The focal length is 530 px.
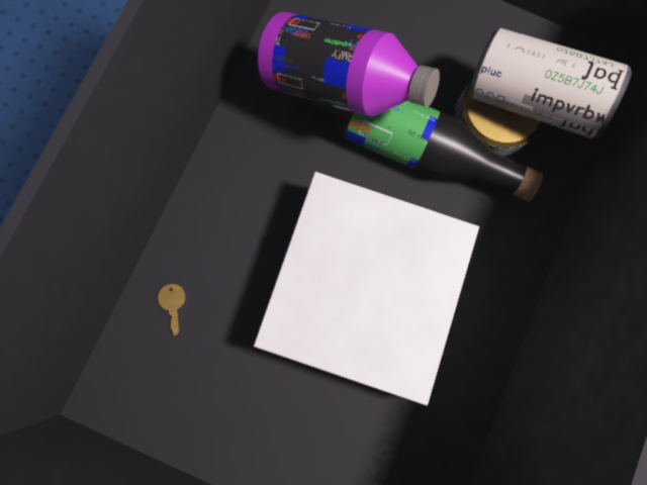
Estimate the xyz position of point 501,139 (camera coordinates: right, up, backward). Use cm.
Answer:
(17.6, 10.1, -52.2)

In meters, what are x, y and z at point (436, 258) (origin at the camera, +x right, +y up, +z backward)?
(0.101, -0.014, -0.473)

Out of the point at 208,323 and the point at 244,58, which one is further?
the point at 244,58

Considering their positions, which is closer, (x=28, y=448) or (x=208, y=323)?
(x=28, y=448)

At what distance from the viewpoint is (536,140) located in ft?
1.838

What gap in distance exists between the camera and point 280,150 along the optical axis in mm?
548

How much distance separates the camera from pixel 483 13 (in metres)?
0.582

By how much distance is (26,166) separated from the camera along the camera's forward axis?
58.65 inches

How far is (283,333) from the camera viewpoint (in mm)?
458

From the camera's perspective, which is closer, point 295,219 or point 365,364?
point 365,364

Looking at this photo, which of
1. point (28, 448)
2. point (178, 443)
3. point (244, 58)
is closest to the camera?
point (28, 448)

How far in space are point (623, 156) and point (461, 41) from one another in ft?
0.681

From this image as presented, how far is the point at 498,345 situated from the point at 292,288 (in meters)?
0.219

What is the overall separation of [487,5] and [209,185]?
364 millimetres

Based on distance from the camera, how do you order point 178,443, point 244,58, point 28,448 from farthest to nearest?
point 244,58
point 178,443
point 28,448

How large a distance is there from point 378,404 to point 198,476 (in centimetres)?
18.2

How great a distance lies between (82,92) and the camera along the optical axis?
324mm

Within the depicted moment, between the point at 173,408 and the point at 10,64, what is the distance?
1.455 m

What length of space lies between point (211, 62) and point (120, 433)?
0.359 meters

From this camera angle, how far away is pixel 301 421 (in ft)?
1.659

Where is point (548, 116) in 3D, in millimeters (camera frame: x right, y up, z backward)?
(201, 113, -473)

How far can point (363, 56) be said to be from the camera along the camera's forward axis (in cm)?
41.1

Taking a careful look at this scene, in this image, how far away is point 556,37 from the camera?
0.580 meters
